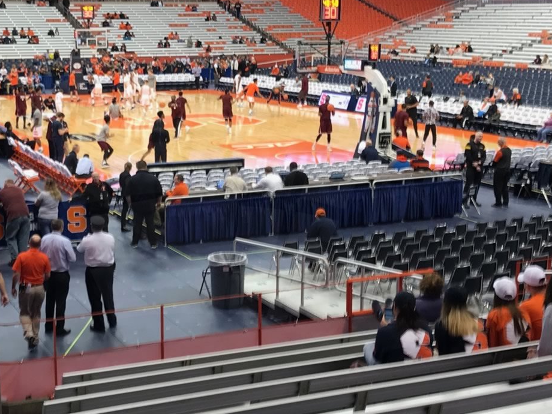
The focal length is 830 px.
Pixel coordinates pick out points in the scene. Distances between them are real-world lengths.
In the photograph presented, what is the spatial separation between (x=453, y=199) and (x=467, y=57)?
2935cm

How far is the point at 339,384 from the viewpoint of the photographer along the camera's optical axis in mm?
5695

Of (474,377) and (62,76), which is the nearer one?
(474,377)

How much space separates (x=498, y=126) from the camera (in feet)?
102

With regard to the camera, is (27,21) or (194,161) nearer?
(194,161)

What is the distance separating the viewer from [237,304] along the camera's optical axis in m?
11.8

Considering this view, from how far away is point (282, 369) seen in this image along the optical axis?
6.46 m

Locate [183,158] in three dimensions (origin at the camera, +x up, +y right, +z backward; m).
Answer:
(1.36, -2.62, -23.26)

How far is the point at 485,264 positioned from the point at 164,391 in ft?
22.9

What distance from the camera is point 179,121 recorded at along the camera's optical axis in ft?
83.8

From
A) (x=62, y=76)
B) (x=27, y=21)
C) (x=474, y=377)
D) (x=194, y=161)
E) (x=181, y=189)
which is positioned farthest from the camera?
(x=27, y=21)

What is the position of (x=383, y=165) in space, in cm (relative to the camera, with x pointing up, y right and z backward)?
(97, 247, -1970)

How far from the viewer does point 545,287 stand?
22.9ft

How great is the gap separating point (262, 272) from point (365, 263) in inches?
79.1

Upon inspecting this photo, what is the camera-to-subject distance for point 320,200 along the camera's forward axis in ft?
54.3

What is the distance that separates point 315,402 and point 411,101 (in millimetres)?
21529

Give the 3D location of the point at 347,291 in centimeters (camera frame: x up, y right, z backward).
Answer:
(-100, 83, -987)

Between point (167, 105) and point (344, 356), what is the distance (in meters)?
27.2

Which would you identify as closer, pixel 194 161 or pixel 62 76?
pixel 194 161

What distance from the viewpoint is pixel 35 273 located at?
992cm

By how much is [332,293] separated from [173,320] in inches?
86.9

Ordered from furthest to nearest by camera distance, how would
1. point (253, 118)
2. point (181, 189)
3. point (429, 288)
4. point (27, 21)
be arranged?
point (27, 21), point (253, 118), point (181, 189), point (429, 288)

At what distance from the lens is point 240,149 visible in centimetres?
2525
